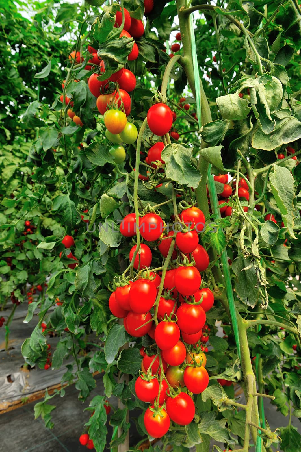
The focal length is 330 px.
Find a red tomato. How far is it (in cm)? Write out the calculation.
Pixel: (142, 295)
Edge pixels: (138, 313), (146, 279)
Size in pixels = √((146 - 138)² + (313 - 279)²) = 35 px
Real size ≈ 3.7 cm
Distance from the camera = focal length · real size / size in pixels = 330 · 3.7 / 35 = 34.9 cm
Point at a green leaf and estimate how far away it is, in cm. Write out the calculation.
Pixel: (285, 195)
Edge pixels: (277, 165), (294, 238)
Size in pixels = √((294 - 277)² + (238 - 165)²) = 75 px
Real size ≈ 8.3 cm
Distance from the camera = focal length · real size / size in pixels = 330 · 8.3 / 75 = 36.5 cm
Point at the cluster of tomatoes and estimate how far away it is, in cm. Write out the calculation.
Pixel: (167, 315)
Edge pixels: (156, 159), (167, 430)
Size in pixels = √((167 - 156)² + (430 - 159)²) = 271 px
Real size ≈ 31.6 cm
Distance from the camera = focal length · real size / size in pixels = 330 · 31.6 / 271 = 38.5 cm
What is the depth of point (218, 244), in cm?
39.1
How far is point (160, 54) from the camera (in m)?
0.52
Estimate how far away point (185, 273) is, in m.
0.35
